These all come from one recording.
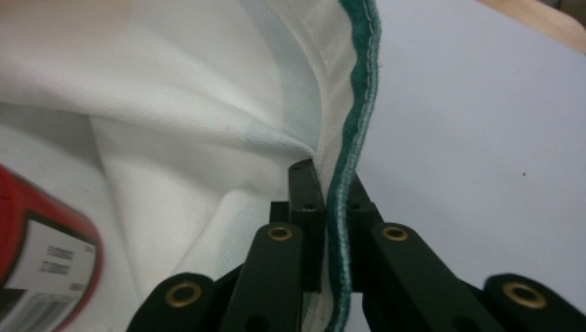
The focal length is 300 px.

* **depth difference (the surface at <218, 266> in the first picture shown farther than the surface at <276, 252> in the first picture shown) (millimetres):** 52
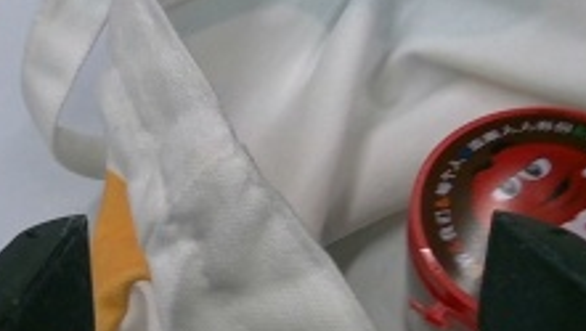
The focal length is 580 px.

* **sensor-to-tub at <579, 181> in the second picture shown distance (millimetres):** 148
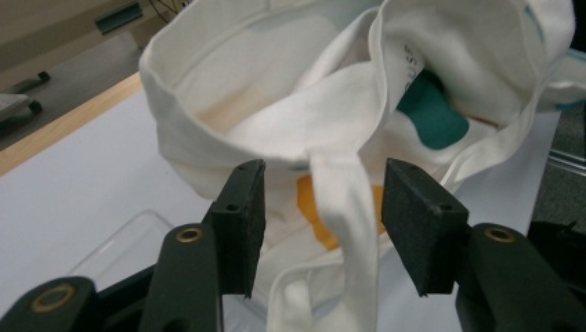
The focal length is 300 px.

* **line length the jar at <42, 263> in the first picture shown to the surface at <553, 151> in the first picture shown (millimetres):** 287
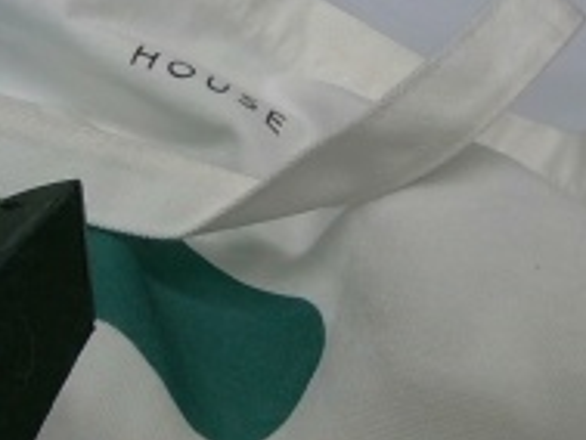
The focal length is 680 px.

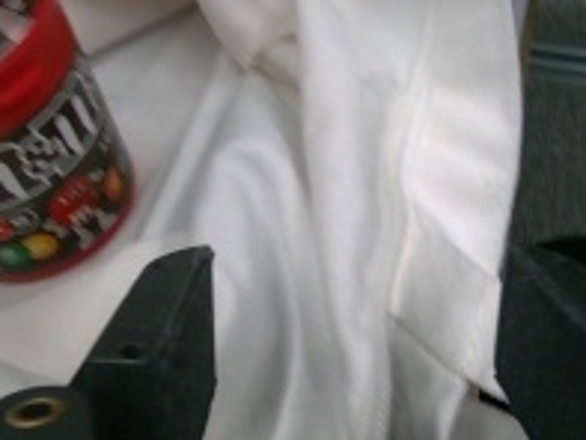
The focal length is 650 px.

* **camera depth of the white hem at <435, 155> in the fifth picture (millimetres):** 187
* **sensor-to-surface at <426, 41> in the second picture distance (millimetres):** 228
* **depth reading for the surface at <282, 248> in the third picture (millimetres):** 226
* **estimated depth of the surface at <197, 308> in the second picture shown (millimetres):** 121
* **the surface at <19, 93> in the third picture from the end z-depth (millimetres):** 1673
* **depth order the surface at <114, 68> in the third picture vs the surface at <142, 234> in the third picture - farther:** surface at <114, 68> in the third picture
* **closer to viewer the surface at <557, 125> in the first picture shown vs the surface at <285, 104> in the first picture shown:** surface at <285, 104> in the first picture shown
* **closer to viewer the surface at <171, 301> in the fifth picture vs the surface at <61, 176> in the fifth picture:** surface at <171, 301> in the fifth picture
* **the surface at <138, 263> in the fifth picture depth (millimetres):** 177
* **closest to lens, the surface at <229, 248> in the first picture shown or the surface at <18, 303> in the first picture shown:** surface at <18, 303> in the first picture shown
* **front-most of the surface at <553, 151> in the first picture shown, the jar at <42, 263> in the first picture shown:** jar at <42, 263> in the first picture shown
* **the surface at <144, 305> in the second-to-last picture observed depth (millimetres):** 200
